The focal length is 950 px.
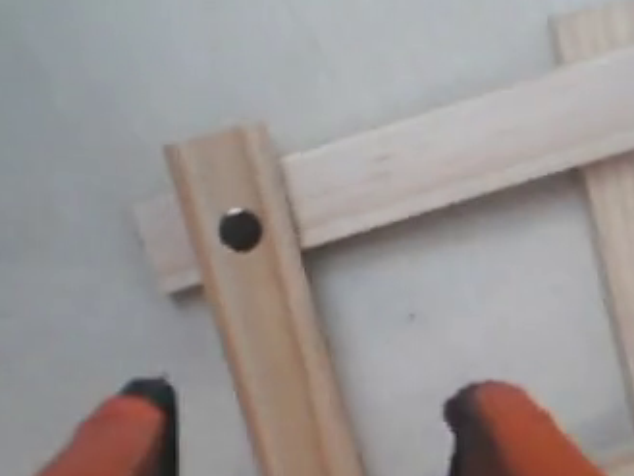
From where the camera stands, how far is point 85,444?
97mm

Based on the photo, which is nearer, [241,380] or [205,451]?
[241,380]

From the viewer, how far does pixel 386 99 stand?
0.18 m

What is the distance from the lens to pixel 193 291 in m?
0.18

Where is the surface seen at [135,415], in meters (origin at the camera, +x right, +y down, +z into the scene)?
(-0.019, 0.019, 0.103)

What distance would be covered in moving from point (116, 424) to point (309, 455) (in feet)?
0.23

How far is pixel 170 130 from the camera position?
0.568 ft

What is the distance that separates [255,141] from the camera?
0.15m

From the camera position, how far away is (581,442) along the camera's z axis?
0.638 ft

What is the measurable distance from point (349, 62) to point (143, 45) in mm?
37

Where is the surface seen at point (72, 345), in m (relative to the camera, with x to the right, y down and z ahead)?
(-0.046, 0.020, 0.179)

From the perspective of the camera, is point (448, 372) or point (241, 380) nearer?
point (241, 380)

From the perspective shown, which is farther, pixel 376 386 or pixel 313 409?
pixel 376 386

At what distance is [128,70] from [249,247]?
1.61 inches

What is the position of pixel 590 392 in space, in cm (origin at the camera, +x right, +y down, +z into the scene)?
(5.5, 3.1, 19.2)

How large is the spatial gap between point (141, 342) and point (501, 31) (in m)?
0.09

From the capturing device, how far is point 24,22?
167 mm

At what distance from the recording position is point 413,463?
7.51 inches

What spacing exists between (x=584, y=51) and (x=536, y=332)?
0.06 meters

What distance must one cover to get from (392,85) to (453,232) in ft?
0.10

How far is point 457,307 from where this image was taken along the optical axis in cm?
18.6
